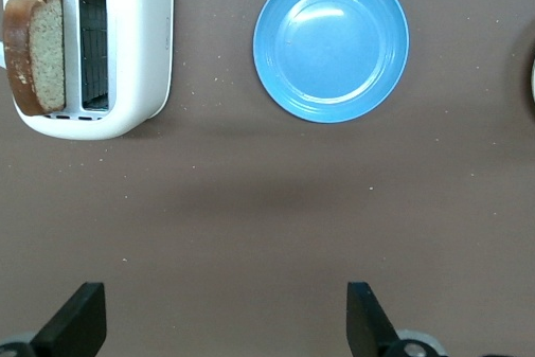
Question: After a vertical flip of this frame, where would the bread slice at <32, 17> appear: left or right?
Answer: left

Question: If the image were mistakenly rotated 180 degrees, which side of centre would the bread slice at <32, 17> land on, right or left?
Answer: right

